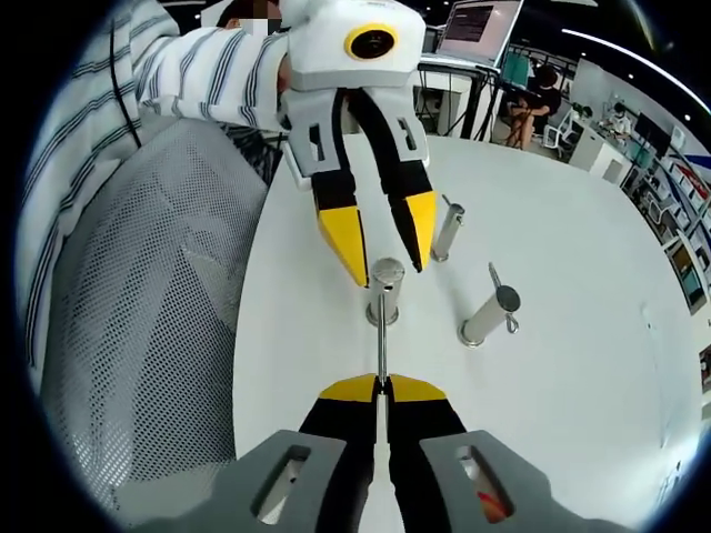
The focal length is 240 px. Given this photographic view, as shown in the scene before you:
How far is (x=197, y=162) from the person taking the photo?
7.38 inches

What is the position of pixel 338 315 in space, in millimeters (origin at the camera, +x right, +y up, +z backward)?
(-27, -36, -191)

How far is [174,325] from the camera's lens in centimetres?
14.7

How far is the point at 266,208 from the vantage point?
0.27 m

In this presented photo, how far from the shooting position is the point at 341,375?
162 millimetres

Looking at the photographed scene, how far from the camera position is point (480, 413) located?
144 millimetres

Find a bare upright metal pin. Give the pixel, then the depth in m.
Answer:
(384, 292), 0.141 m

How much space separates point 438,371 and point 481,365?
0.04 m

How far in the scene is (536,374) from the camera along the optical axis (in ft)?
0.52

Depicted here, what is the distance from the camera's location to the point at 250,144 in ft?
1.80

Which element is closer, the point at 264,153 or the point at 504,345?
the point at 504,345

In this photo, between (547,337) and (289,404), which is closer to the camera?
(289,404)

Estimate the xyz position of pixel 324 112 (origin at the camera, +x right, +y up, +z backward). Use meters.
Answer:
(-0.027, 0.094, -0.114)

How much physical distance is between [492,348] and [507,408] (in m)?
0.06

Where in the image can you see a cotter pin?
(382,344)

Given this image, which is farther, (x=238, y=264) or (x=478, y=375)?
(x=238, y=264)

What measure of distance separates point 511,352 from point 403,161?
0.18 m

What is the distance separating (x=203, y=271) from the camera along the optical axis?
191mm

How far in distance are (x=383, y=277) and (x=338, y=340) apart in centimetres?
7.4
